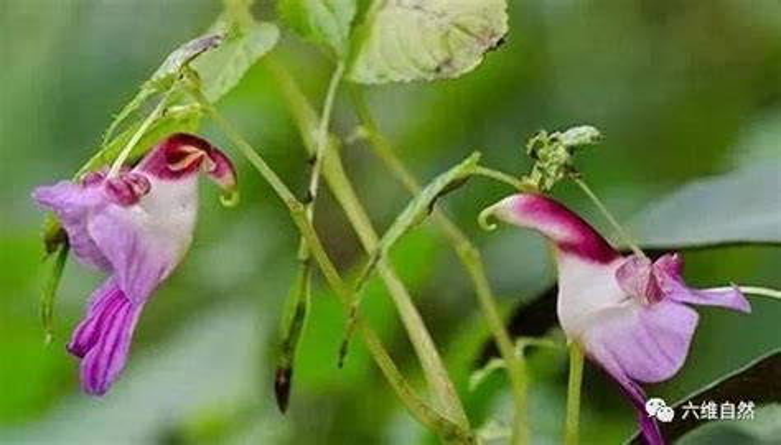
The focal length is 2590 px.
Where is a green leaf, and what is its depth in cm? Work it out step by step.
Location: (420, 208)
Edges: (358, 285), (475, 154)
Size in pixels = sqrt((475 - 358)**2 + (285 - 154)**2) = 176 px
True size ~ 3.1 cm
Distance = focal length * true size / size in pixels = 2590 * 3.1 / 176 = 45.6 cm
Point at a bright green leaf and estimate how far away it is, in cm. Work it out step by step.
Location: (165, 76)
Edges: (102, 144), (221, 33)
Size in pixels = sqrt((221 - 102)**2 + (144 - 33)**2) = 163 px
True size ~ 2.8 cm
Distance = focal length * true size / size in pixels = 2590 * 2.8 / 163 = 44.5 cm
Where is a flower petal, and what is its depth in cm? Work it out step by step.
Location: (556, 226)
Edges: (503, 200), (617, 256)
Size in pixels = sqrt((617 - 503)**2 + (256 - 200)**2) = 127 px
True size ~ 2.2 cm
Distance = focal length * true size / size in pixels = 2590 * 2.2 / 127 = 44.9 cm
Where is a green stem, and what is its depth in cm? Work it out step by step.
Location: (369, 246)
Edges: (271, 61), (465, 427)
Size in pixels = sqrt((465 - 271)**2 + (427 - 61)**2) = 414 px
True size ~ 8.1 cm
Distance = focal length * true size / size in pixels = 2590 * 8.1 / 414 = 50.7 cm
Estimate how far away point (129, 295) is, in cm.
45.1
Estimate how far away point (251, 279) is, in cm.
67.4
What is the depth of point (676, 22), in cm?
59.8
